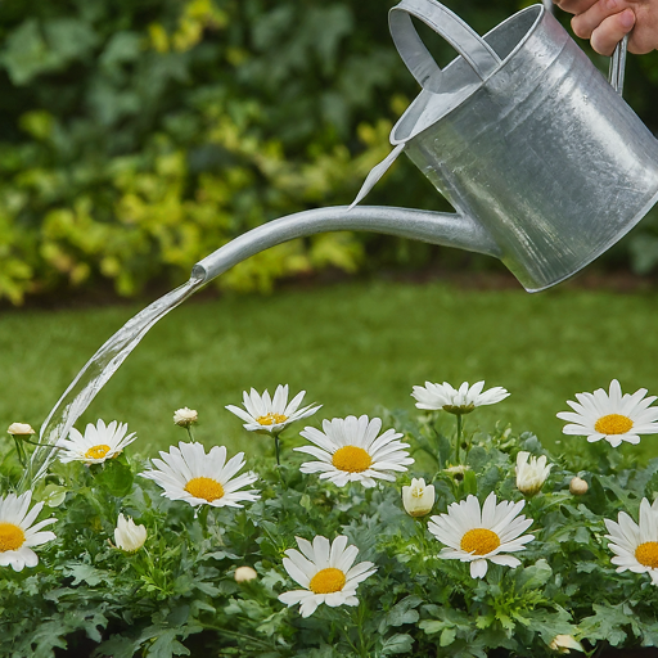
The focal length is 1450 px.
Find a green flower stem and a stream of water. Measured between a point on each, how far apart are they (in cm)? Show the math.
Green flower stem: at (459, 436), depth: about 84.5 cm
Stream of water: at (99, 378), depth: about 81.9 cm
Difference across the image: about 20.9 cm
Depth difference = 84.5 - 81.9 = 2.6 cm
Distance = sqrt(difference across the image^2 + depth difference^2) = sqrt(20.9^2 + 2.6^2) = 21.1 cm
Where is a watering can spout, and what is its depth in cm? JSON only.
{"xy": [351, 221], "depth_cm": 81.8}
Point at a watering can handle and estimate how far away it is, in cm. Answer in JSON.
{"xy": [618, 66], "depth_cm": 88.0}
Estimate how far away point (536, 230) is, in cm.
82.3
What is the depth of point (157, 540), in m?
0.806
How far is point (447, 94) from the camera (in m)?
0.860
